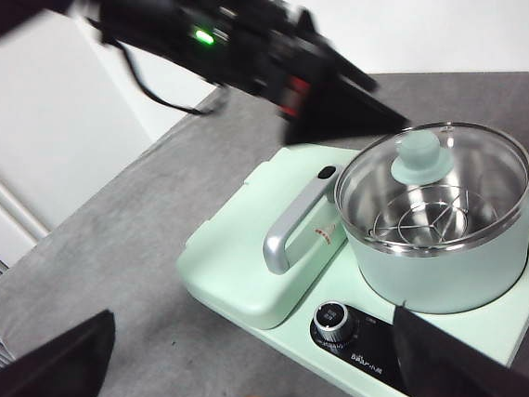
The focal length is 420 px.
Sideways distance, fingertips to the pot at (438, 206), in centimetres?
Close to 17.9 centimetres to the right.
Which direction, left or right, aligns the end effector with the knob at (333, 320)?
I'm going with right.
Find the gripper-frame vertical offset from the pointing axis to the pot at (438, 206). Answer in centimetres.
For the arm to point straight at the pot at (438, 206), its up/down shift in the gripper frame is 6.2 centimetres down.
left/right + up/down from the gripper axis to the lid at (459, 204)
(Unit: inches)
Aligning the claw with the lid at (459, 204) in the tool frame takes 7.6 inches to the right and 2.2 inches down.
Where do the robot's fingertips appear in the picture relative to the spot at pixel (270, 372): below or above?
In the picture, the robot's fingertips are above the spot at pixel (270, 372).
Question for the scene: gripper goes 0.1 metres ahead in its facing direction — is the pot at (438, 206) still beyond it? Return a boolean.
true
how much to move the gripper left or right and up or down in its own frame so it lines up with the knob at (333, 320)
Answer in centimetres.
You'd move 7.4 centimetres to the right and 15.2 centimetres down.
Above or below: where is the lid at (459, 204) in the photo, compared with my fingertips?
The lid at (459, 204) appears above the fingertips in the photo.
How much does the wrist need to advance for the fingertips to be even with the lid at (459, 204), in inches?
10.6 inches or so.
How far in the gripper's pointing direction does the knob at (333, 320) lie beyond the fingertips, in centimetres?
Close to 22.3 centimetres.
